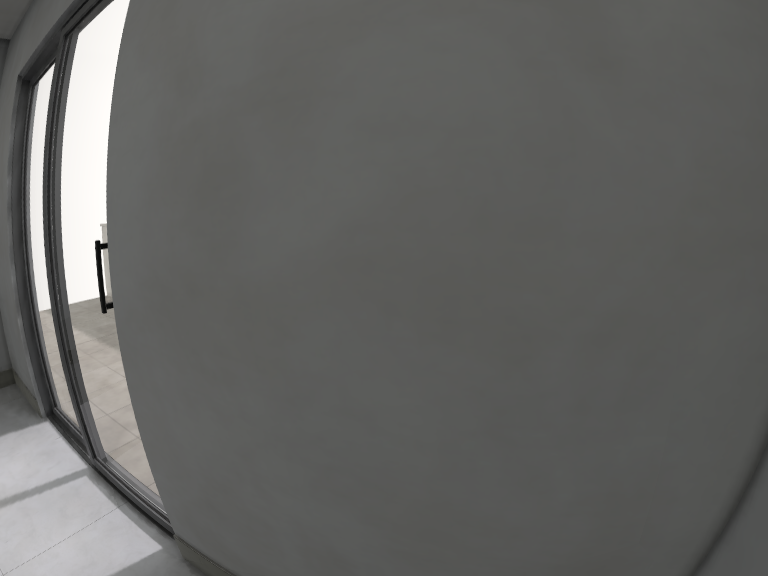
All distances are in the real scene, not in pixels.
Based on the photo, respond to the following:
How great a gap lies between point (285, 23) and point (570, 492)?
0.817m

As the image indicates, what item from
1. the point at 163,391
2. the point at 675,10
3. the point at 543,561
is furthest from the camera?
the point at 163,391

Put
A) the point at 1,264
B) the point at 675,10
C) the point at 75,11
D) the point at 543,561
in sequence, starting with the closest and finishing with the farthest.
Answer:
the point at 675,10, the point at 543,561, the point at 75,11, the point at 1,264

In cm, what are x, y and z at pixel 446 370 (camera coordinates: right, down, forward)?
(8.1, 10.6, 47.4)

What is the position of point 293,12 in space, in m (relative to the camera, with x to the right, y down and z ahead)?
(-0.141, -0.431, 0.469)

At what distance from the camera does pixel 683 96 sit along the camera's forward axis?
297 millimetres

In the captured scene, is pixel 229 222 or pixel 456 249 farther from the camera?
pixel 229 222

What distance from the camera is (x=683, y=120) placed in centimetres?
30.4

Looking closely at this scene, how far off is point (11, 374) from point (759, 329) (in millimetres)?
3764

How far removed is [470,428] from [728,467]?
1.311 ft

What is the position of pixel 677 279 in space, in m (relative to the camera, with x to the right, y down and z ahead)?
(0.336, -0.010, 0.341)

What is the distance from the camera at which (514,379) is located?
44.0 cm

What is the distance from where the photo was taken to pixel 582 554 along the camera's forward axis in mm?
433

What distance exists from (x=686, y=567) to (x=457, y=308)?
24.22 inches

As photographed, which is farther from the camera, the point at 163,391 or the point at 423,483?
the point at 163,391

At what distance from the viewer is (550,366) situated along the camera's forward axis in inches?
16.51

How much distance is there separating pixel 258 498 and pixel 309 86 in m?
0.789

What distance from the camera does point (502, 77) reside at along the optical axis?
0.381m

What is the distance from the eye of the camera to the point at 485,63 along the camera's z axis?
0.385 meters

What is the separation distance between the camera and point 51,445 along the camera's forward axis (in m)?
1.384

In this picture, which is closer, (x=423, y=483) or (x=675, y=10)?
(x=675, y=10)

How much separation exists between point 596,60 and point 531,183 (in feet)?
0.576

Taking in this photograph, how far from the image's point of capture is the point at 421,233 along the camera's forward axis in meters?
0.456
